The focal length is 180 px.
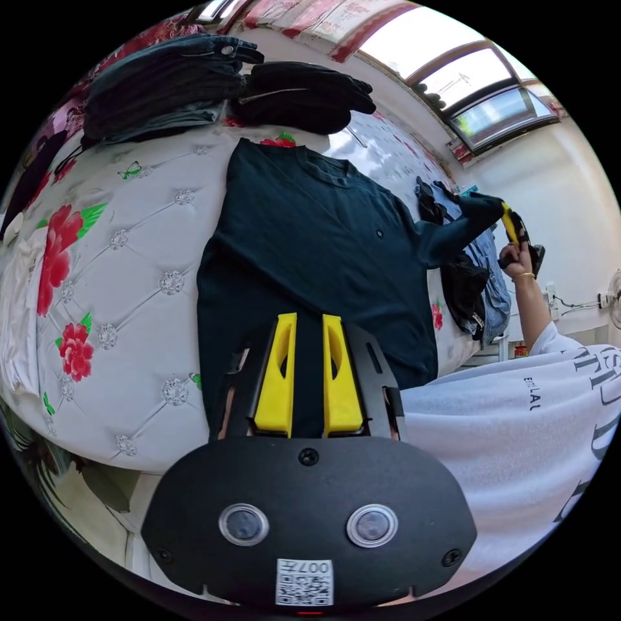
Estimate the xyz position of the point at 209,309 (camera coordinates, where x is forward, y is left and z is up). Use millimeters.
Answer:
(188, 118, 7)

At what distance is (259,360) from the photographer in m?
0.084

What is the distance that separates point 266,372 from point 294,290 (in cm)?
16.5

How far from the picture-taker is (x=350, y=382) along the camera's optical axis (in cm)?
7.6

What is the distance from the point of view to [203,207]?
206mm

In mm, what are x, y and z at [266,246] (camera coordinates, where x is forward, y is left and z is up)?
(231, 63, 93)

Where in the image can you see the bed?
(123, 284)

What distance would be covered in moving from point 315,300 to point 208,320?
139 mm

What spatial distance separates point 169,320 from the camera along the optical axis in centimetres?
17.2

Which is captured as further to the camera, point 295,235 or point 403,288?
point 403,288

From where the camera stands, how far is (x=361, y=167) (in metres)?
0.405

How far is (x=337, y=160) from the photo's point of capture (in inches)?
13.93

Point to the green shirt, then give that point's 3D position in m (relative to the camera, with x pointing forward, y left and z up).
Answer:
(310, 252), at (0.263, 0.004, 0.094)

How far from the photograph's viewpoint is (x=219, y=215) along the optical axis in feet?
0.711

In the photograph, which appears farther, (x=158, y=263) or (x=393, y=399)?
(x=158, y=263)

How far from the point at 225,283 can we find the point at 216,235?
0.198ft

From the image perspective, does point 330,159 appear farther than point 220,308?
Yes

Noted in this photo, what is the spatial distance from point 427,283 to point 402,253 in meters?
0.132

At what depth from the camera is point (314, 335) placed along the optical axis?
24.3 centimetres
